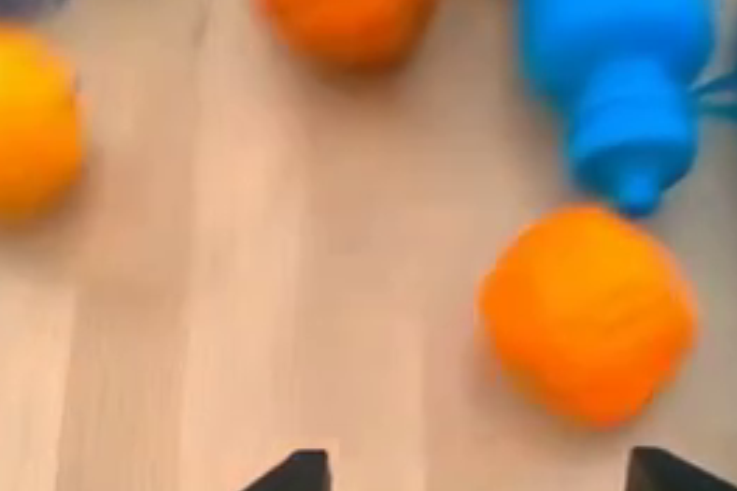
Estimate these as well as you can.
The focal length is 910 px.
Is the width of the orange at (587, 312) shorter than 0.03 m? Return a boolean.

false

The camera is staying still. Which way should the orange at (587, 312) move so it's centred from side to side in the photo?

left

